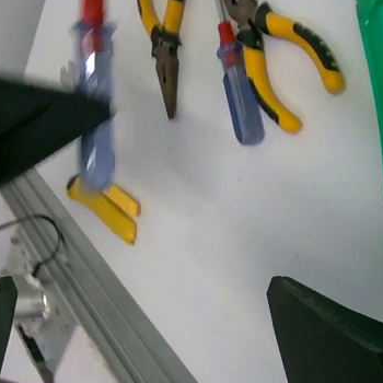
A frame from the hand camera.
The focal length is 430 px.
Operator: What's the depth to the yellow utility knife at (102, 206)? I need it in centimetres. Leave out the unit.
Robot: 45.5
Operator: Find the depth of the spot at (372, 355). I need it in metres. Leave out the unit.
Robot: 0.084
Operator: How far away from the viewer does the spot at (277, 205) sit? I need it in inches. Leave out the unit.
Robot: 12.6
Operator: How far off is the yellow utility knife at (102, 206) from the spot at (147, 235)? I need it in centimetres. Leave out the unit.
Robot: 7.2
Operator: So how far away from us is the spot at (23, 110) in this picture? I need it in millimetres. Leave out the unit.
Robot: 217
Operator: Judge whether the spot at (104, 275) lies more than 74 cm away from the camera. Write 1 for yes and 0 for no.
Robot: 0
